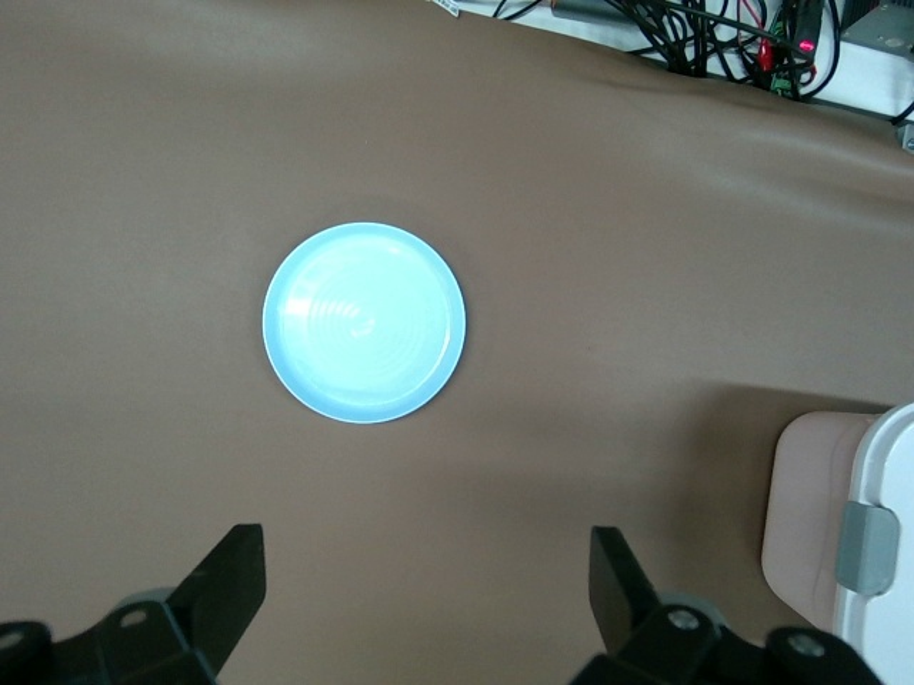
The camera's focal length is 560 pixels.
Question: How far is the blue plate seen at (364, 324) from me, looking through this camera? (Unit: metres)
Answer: From the lens, the blue plate seen at (364, 324) is about 0.522 m away.

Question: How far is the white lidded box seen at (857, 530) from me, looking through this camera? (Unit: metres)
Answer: From the lens, the white lidded box seen at (857, 530) is about 0.411 m away.

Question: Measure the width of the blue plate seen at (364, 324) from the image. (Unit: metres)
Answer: The blue plate seen at (364, 324) is approximately 0.186 m in width.

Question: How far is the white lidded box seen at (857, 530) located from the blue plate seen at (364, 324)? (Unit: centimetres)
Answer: Straight-line distance, the white lidded box seen at (857, 530) to the blue plate seen at (364, 324): 43.3 cm.

